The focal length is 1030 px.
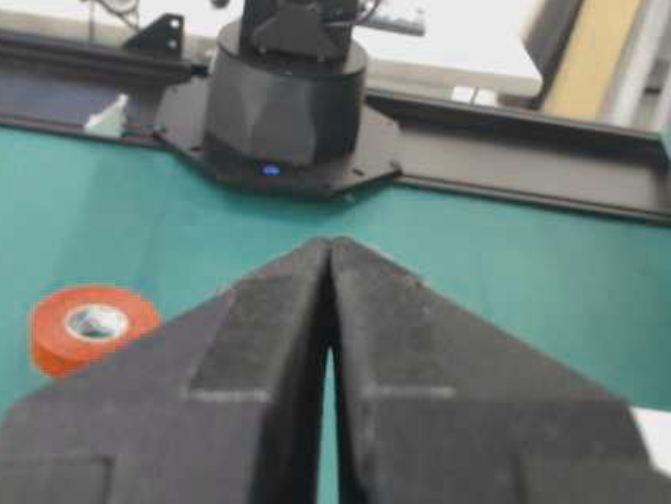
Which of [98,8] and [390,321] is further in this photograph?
[98,8]

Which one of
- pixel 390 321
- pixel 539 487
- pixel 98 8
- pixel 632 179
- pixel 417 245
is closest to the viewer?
pixel 539 487

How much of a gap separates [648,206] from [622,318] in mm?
188

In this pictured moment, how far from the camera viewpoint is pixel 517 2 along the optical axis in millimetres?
2768

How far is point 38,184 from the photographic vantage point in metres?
0.743

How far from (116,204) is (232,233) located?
0.284ft

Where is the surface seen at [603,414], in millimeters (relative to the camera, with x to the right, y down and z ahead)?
(23, 14, 86)

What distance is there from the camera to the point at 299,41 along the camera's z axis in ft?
2.475

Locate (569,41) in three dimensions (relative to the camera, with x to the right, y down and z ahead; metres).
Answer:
(0.643, -0.578, 2.817)

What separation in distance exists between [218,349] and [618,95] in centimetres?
295.1

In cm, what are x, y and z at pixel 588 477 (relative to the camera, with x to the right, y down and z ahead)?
(1.9, 1.7, 7.9)

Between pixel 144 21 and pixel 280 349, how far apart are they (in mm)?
1020

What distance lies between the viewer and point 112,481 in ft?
0.262

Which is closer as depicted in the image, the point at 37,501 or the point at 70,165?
the point at 37,501

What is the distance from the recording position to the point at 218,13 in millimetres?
1133

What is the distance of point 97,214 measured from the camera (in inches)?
28.39

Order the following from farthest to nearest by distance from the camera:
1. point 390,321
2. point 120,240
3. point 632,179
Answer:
point 632,179
point 120,240
point 390,321

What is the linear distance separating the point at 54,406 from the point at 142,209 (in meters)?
0.661

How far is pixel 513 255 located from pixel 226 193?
22.4cm

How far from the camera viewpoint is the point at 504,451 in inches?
3.22

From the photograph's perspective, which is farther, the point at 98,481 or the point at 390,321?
the point at 390,321

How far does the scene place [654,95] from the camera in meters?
3.014

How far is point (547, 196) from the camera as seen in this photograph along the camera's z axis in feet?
2.834
